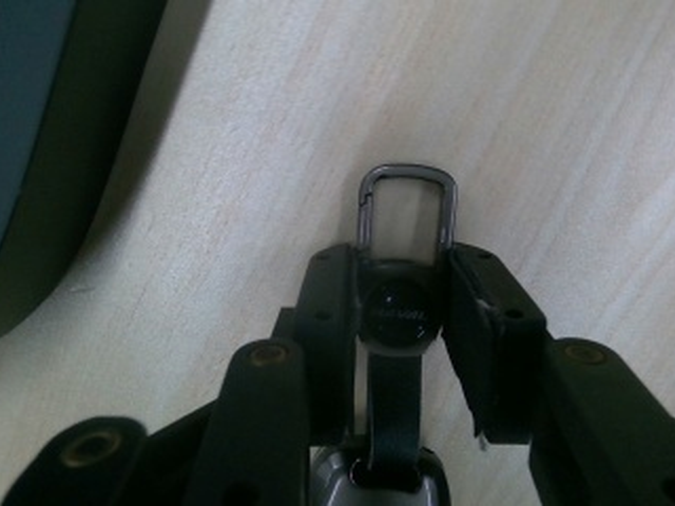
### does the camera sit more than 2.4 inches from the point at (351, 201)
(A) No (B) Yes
(B)

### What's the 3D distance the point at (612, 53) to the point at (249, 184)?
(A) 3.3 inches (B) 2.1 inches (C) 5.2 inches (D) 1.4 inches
(A)

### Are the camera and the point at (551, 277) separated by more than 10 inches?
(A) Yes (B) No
(B)

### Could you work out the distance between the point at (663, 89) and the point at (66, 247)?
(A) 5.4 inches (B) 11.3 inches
(A)

